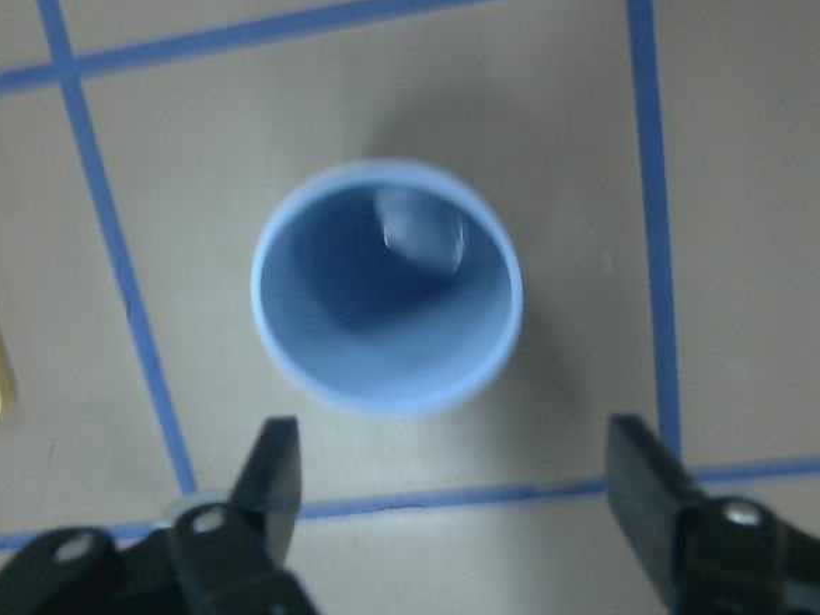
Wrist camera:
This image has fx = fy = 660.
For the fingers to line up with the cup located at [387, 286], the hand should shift 2 centimetres left.
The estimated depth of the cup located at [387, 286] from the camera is 27 centimetres.
